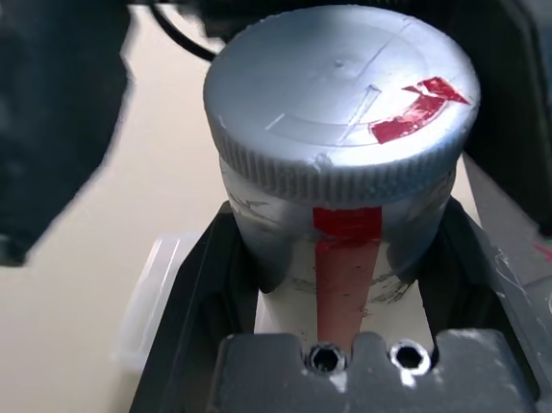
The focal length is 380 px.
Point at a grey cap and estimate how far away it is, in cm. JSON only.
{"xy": [345, 105], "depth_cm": 7.6}
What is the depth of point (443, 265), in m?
0.100
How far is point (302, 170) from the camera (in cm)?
6.9
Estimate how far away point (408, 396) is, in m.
0.063
